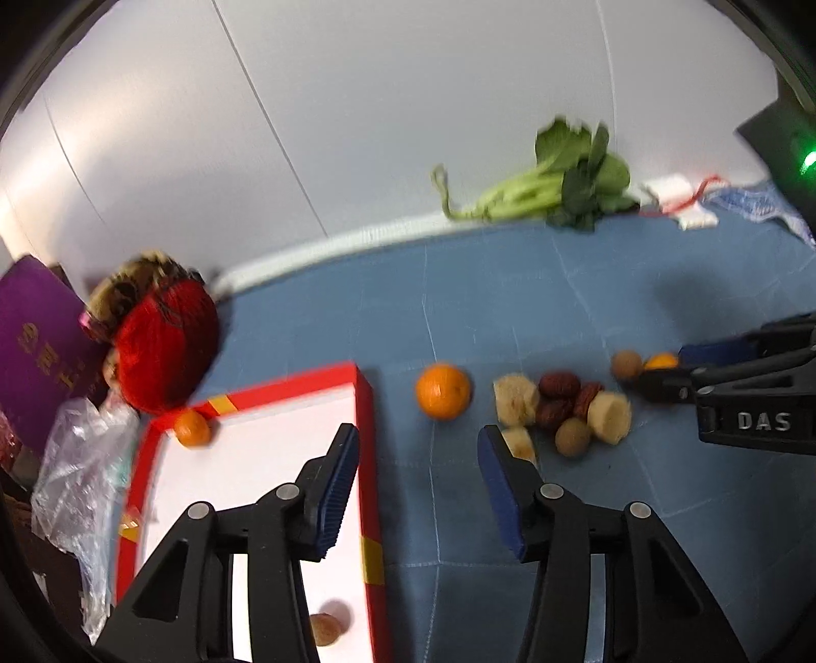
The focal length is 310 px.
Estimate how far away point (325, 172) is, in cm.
31.4
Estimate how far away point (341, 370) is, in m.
0.21
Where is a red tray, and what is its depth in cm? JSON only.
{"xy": [365, 408], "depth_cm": 20.1}
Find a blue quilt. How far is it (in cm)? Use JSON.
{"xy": [510, 306], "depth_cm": 24.1}
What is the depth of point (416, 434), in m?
0.20
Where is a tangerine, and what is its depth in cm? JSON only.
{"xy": [442, 390], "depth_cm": 18.8}
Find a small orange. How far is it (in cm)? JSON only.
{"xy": [192, 429], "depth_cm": 21.8}
